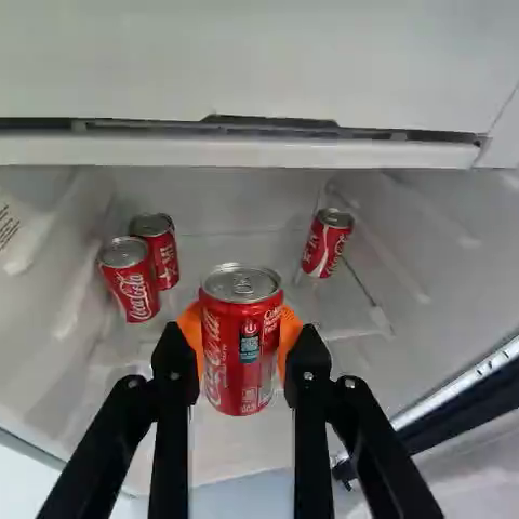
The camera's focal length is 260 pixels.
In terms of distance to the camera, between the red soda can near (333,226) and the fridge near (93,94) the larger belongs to the red soda can.
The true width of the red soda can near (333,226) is 5.6 cm.
